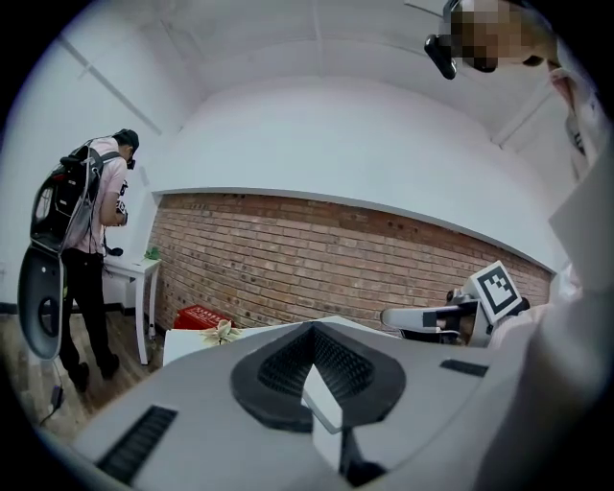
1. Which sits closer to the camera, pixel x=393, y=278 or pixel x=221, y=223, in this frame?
Pixel x=393, y=278
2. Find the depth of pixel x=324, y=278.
Roughly 85.2 cm
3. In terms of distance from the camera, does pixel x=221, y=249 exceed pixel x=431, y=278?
Yes
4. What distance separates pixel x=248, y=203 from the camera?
Roughly 100.8 cm
